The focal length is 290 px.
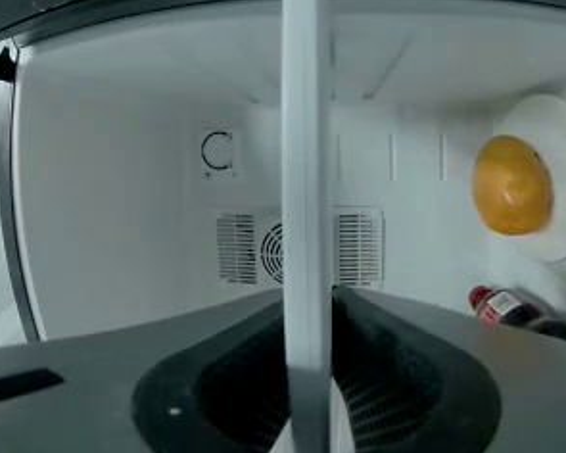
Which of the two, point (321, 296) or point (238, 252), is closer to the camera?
point (321, 296)

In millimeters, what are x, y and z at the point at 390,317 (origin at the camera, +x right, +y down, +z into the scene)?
(32, 29, 86)

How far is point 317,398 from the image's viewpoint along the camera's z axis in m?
0.09

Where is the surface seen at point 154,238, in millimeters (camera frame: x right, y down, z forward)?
(-124, 15, 280)

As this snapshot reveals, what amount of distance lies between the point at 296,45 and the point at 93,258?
0.24 metres

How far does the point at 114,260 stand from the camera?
24.7 cm

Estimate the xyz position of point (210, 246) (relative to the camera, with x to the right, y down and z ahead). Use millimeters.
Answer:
(-76, 22, 309)

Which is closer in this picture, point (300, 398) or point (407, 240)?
point (300, 398)

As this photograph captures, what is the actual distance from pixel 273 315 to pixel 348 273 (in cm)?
21.2

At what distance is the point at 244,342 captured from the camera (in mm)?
79

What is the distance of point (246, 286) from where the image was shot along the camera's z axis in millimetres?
312

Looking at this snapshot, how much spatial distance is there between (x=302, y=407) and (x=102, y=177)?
0.23 metres

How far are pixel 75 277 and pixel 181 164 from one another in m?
0.14

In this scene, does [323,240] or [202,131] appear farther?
[202,131]

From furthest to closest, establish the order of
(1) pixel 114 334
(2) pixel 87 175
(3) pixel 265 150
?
(3) pixel 265 150 → (2) pixel 87 175 → (1) pixel 114 334

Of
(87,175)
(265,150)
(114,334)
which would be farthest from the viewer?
(265,150)

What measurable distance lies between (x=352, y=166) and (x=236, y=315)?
207 mm

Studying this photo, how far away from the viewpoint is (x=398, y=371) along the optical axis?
0.08m

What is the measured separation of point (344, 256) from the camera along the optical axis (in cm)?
28.8

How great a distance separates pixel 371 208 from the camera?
273 mm

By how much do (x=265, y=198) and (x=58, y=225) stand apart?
0.18 metres

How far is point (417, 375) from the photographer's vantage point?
70mm

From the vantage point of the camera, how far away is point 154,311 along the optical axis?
0.930ft
